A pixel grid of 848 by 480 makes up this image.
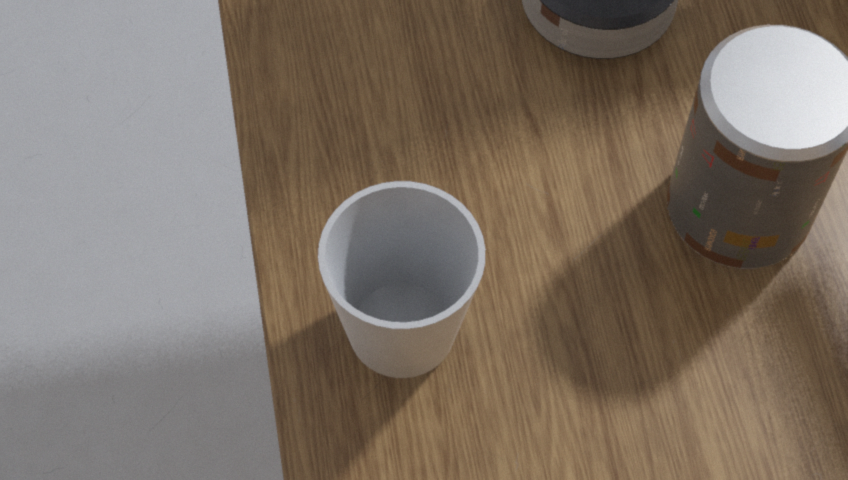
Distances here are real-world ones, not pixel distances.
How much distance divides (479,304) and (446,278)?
3.0 cm

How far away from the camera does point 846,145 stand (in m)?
0.697

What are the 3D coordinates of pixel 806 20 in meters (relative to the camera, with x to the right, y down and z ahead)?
(0.209, -0.120, 0.855)

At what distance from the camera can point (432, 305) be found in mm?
764

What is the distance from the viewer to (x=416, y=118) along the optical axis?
821mm

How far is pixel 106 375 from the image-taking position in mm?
1498

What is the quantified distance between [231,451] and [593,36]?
29.94 inches

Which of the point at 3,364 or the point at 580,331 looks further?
the point at 3,364

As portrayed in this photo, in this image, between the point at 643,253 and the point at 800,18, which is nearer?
the point at 643,253

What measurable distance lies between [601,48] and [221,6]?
20.8 centimetres

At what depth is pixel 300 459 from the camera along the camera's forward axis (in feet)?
2.394

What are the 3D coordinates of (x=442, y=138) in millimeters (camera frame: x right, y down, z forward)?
(10, -53, 816)

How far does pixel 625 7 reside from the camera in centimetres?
81.4

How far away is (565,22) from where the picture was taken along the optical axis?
81.8cm

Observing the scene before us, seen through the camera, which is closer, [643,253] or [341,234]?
[341,234]

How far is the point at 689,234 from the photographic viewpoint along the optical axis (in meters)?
0.774

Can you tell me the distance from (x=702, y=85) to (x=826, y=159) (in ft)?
0.209

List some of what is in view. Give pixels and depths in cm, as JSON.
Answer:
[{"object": "cup", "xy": [401, 273], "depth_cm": 76.3}]
